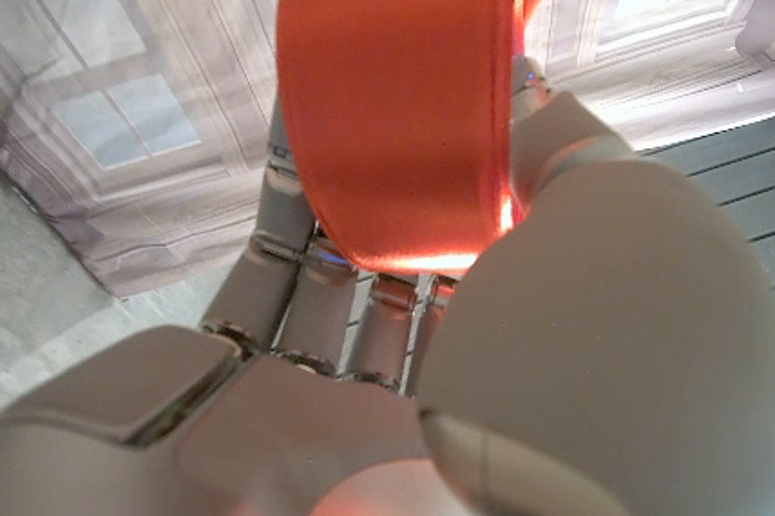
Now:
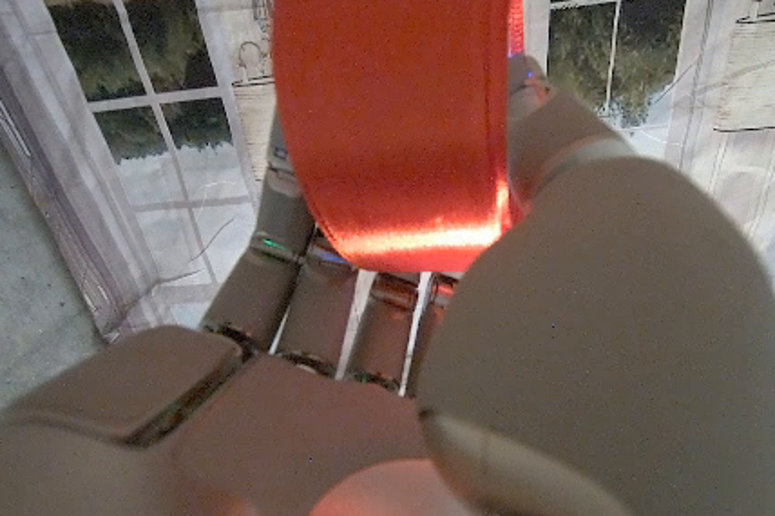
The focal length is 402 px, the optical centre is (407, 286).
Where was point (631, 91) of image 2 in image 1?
out of view
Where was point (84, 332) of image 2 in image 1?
out of view
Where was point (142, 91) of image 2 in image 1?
out of view
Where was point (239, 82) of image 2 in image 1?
out of view
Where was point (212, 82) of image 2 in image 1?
out of view
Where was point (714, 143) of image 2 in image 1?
out of view
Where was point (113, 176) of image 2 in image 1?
out of view
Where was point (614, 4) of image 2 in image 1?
out of view
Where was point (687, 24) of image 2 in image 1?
out of view
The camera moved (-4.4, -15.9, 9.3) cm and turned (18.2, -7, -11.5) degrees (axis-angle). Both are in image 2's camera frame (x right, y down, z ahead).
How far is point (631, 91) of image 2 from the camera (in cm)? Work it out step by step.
Same point in image 1: out of view, so can't triangulate
Depth by eye: about 47.5 cm
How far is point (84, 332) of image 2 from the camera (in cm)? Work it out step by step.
Same point in image 1: out of view, so can't triangulate
Depth by eye: about 66.5 cm
